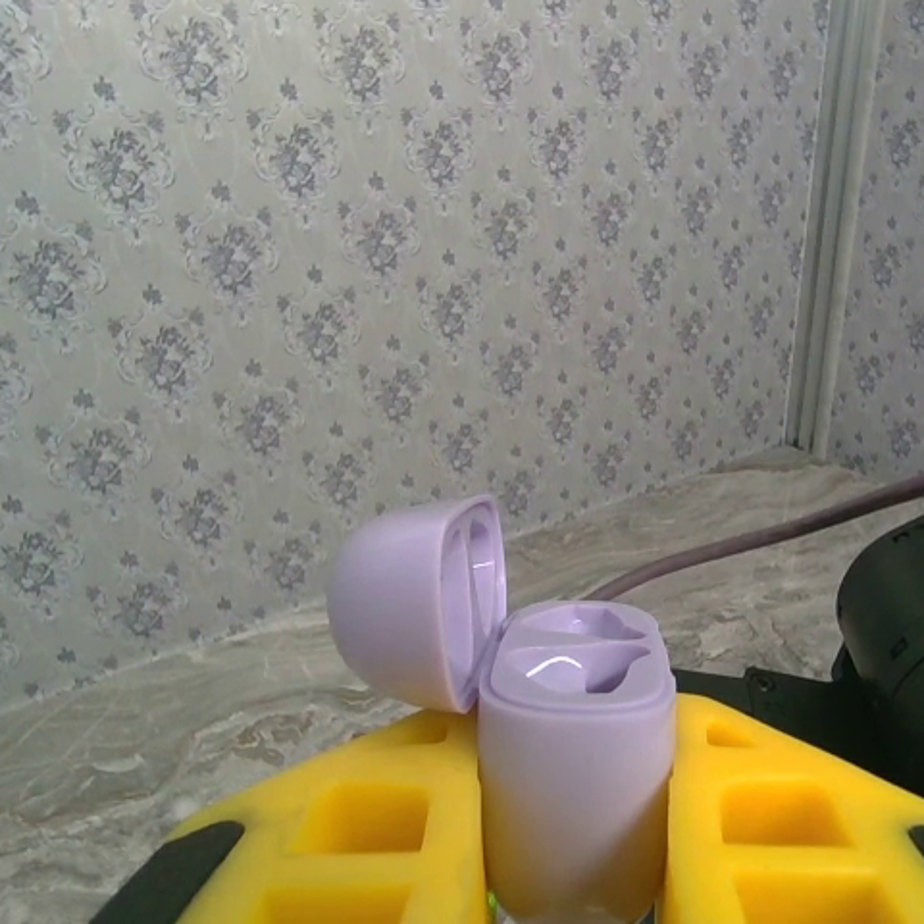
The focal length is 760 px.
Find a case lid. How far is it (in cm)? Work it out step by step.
Pixel: (418, 582)
Edges: (416, 509), (416, 705)
Apparent size = 705 − 509 = 196 px
Physical size ≈ 2.0 cm
Depth = focal length × physical size ÷ apparent size = 760 × 2.0 ÷ 196 = 7.8 cm
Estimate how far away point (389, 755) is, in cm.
7.3
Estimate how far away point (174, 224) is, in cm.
52.2
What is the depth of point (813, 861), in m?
0.058
